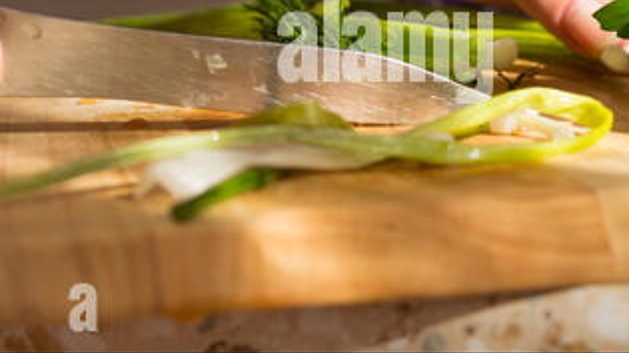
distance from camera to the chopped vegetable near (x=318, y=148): 0.354 meters.
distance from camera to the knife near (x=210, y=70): 0.408 meters.
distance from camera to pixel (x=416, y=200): 0.335 meters.
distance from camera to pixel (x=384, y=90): 0.407 meters.
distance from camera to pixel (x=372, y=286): 0.332 meters.
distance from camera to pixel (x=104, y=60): 0.404 meters.
